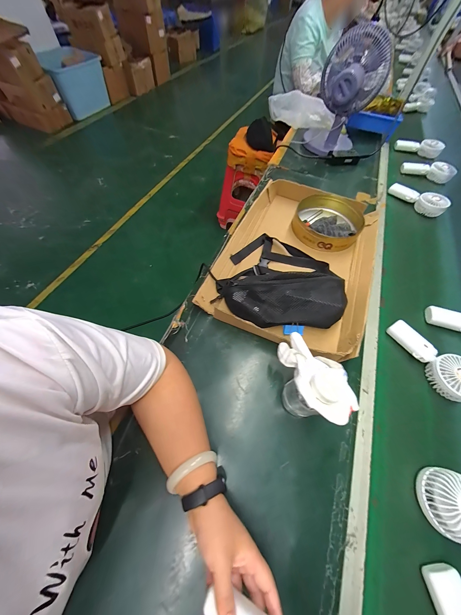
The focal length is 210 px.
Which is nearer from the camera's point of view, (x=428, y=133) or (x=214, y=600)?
(x=214, y=600)

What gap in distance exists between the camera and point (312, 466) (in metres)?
0.34

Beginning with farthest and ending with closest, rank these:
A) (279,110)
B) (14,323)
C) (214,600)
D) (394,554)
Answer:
(279,110) → (394,554) → (214,600) → (14,323)

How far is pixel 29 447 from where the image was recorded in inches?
6.47

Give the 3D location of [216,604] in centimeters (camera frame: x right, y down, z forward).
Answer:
(-1.5, 32.0, 22.6)

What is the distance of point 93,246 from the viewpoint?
1394 millimetres

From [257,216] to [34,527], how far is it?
69.3 centimetres

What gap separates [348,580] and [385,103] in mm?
1414

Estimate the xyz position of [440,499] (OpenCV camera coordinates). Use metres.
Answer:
(0.315, 0.289, 0.313)

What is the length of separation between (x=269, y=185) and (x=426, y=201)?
1.729 ft

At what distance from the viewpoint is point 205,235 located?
171.2 cm

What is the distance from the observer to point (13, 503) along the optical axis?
15.9 cm

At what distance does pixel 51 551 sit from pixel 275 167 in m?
1.00

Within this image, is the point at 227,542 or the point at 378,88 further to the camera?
the point at 378,88

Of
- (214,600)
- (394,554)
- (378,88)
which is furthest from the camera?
(378,88)

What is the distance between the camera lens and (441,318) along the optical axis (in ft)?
1.59

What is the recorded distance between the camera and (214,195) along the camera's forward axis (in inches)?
72.51

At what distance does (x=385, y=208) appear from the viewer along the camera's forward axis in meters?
0.70

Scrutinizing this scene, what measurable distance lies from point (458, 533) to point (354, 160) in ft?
3.40

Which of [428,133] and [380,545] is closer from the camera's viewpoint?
[380,545]

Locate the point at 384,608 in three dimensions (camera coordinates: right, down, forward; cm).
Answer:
(21.7, 42.3, 29.3)

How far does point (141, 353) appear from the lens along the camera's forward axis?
0.30 m

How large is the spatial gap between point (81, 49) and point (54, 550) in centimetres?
287.7
